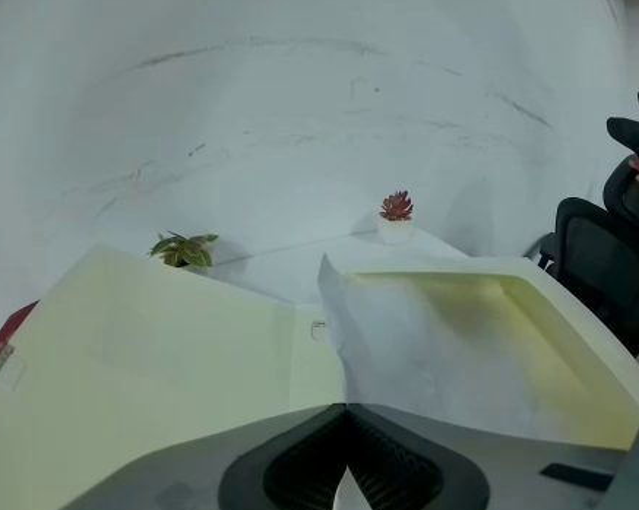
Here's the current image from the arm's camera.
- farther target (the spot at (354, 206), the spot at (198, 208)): the spot at (354, 206)
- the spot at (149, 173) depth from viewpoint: 263mm
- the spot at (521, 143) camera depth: 457mm
